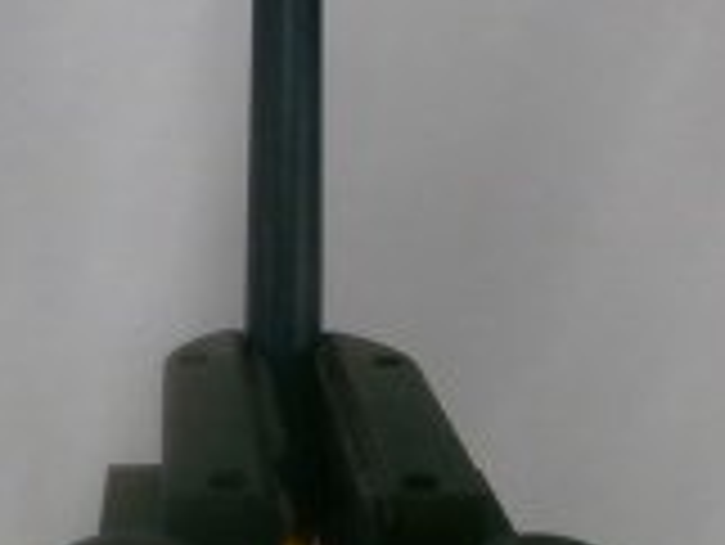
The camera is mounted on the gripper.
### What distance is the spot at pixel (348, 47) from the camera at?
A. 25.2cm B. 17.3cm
B

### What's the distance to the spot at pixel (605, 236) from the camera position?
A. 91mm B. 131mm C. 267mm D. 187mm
D

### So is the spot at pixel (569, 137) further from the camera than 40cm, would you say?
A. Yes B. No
B

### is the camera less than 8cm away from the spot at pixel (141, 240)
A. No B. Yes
A

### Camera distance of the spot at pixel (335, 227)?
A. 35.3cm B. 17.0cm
B

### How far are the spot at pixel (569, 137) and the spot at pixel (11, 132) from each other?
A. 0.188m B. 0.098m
B

